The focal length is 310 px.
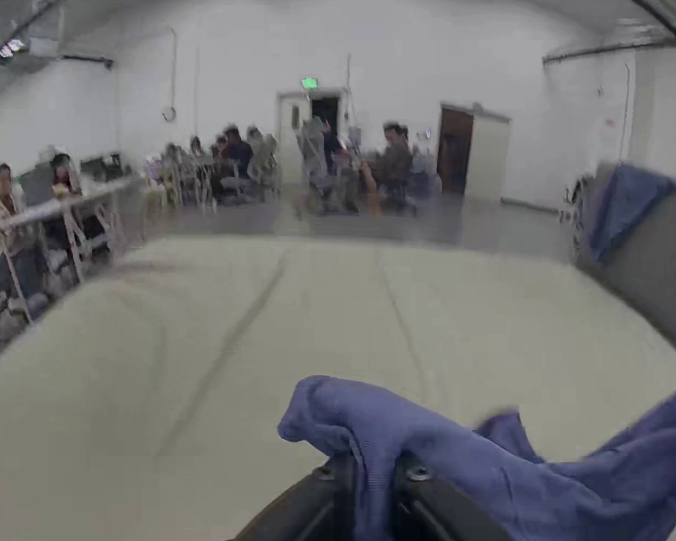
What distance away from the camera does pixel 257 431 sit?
0.403 metres

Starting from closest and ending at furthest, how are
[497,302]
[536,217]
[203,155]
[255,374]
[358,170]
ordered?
1. [255,374]
2. [497,302]
3. [358,170]
4. [203,155]
5. [536,217]

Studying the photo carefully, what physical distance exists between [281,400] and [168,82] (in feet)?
27.544

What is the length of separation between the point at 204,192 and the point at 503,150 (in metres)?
6.334

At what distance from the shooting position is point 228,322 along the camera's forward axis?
67.4 cm

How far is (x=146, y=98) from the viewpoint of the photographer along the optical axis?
6120mm

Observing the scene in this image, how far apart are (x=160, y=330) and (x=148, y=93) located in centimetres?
835.9

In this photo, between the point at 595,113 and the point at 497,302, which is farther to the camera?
the point at 595,113

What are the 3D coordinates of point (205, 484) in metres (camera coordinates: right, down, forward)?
(-0.182, 0.269, 0.314)

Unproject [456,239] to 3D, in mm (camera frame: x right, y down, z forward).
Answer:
(1360, -394, 3427)

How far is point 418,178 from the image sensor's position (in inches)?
230.73

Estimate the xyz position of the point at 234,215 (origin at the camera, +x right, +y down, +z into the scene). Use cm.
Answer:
(-141.9, -77.3, 409.0)

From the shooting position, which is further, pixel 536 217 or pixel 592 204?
pixel 536 217

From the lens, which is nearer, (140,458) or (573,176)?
(140,458)

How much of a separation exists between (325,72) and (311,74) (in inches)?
11.86

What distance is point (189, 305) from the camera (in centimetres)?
73.7

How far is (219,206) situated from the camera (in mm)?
4687

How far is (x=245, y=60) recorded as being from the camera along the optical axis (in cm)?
584.7

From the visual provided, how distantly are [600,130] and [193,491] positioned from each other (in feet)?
30.620

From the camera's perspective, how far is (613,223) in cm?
86.5

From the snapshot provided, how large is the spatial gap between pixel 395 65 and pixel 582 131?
4897 mm

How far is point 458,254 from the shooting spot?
115.5 cm

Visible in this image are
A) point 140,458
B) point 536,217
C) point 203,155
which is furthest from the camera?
point 536,217
